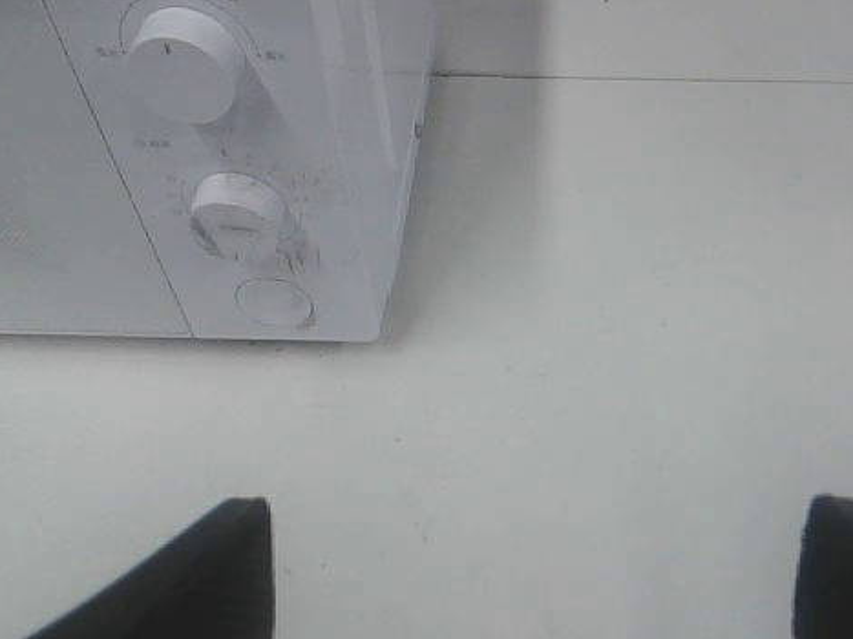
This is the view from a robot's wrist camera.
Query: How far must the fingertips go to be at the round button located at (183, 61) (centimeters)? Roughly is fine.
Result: I'd put it at 25 centimeters.
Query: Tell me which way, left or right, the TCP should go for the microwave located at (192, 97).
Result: Going by the photo, left.
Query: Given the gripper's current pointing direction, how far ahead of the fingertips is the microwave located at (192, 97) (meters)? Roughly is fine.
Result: 0.23 meters forward.
